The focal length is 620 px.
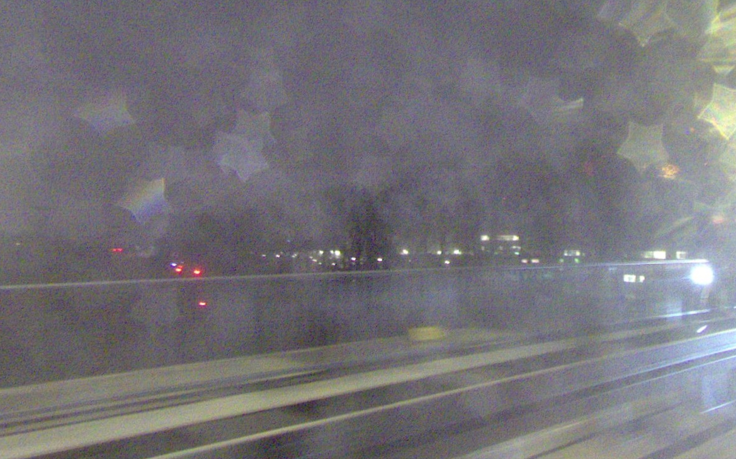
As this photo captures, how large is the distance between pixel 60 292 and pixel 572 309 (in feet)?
20.2

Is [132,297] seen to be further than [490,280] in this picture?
No

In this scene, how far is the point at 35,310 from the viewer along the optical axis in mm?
4550

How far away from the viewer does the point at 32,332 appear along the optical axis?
452 cm

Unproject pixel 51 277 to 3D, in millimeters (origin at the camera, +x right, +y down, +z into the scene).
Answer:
(-2241, 329, 4594)

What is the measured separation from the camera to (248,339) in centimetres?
6955

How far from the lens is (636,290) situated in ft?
29.7

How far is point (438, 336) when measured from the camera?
69768 mm

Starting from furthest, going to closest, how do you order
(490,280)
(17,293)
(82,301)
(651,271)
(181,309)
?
1. (651,271)
2. (490,280)
3. (181,309)
4. (82,301)
5. (17,293)

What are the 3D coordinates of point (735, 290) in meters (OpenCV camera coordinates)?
(5.45, 0.88, 8.95)

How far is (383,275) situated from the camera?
6383mm

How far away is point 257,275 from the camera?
18.1 ft

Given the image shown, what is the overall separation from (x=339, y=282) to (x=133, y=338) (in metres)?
70.0

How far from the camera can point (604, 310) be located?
338 inches

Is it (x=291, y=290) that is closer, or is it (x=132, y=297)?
(x=132, y=297)

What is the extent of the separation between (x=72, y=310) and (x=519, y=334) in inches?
2664

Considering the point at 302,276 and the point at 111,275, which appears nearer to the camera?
the point at 111,275

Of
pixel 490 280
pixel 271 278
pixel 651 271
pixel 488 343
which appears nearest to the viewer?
pixel 271 278

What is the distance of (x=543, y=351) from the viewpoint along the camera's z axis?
2323 inches

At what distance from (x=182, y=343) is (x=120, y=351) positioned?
24.5ft

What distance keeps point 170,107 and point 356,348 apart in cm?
6071

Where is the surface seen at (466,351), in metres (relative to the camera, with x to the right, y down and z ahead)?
(9.55, 11.38, 59.92)

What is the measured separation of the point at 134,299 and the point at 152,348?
63143mm
